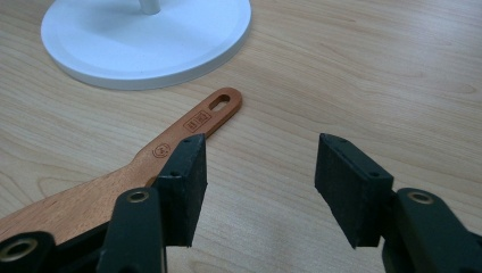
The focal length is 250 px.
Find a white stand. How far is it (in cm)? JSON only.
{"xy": [124, 49], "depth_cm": 22.1}
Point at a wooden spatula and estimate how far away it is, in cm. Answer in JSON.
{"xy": [75, 209], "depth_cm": 14.5}
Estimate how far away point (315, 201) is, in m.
0.158
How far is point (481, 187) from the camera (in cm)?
16.6
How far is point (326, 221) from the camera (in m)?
0.151
